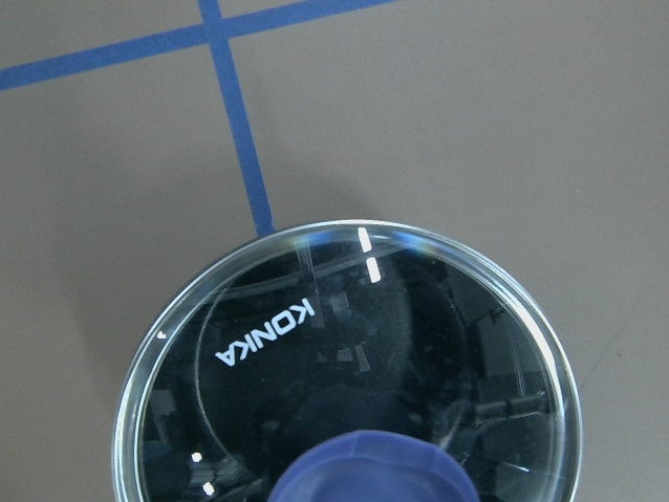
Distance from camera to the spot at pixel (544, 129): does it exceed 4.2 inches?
Yes
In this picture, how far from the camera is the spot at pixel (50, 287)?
I'd say 9.9 inches.
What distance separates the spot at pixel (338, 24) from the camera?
9.8 inches or so.
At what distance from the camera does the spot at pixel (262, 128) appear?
Maybe 9.9 inches.
